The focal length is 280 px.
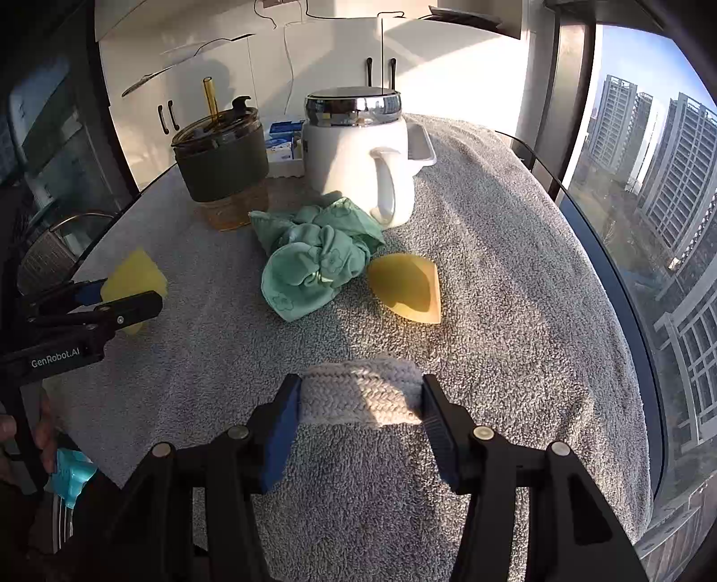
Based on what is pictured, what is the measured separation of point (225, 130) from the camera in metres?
0.170

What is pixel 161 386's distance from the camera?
0.494 ft

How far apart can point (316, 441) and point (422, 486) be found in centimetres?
6.1

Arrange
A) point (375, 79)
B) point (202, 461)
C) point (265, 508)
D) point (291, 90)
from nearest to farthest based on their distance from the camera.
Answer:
point (202, 461) < point (265, 508) < point (375, 79) < point (291, 90)

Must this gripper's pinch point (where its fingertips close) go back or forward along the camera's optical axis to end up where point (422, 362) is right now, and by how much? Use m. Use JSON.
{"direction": "forward", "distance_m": 0.029}

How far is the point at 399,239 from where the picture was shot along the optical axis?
22.3cm

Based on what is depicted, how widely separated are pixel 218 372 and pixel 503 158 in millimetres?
498

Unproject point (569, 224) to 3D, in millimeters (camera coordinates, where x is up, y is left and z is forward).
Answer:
(112, -269, 263)

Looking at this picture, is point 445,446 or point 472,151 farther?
point 472,151

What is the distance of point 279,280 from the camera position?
16.3 cm

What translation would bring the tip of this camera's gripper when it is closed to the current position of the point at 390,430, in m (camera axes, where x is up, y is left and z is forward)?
(-0.027, -0.016, 0.007)

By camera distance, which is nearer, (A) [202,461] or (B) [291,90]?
(A) [202,461]

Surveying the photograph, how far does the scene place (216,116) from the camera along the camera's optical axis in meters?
0.184

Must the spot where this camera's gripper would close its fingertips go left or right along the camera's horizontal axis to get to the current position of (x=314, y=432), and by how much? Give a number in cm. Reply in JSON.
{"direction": "left", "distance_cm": 2.5}

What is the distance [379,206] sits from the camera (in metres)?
0.203

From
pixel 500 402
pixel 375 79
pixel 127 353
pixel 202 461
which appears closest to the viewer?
pixel 202 461

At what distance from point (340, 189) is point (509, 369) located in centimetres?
17.5

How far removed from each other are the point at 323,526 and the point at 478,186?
36.3 cm

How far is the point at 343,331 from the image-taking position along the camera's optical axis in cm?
17.5

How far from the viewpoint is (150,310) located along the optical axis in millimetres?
150

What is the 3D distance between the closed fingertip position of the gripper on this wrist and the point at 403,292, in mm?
61

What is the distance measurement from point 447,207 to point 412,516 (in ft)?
0.869

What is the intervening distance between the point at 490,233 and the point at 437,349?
5.61 inches

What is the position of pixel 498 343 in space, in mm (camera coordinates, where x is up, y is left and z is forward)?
(-21, -93, 165)

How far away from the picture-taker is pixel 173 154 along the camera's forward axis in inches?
30.28

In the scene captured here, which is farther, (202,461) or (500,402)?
(500,402)

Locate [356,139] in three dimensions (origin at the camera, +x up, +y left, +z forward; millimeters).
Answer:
(120, 2, 164)
